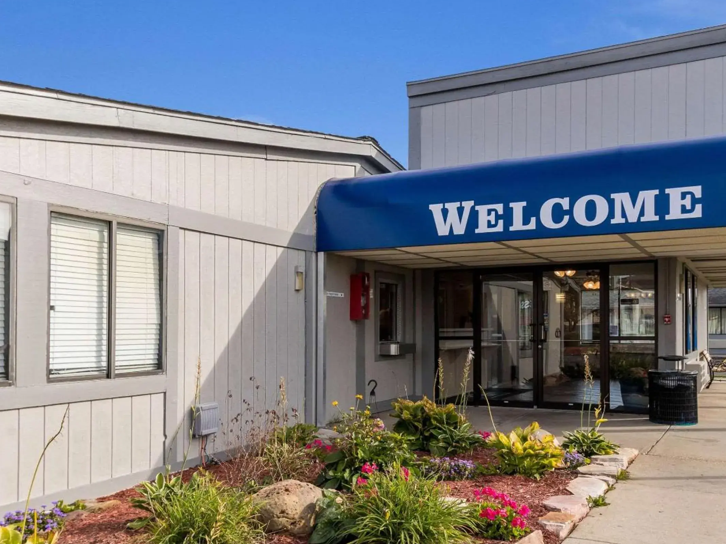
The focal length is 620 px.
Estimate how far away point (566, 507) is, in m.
5.070
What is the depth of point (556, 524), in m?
4.656
